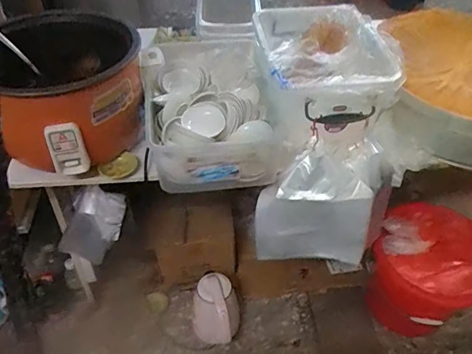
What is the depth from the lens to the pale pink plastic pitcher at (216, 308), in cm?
150.4
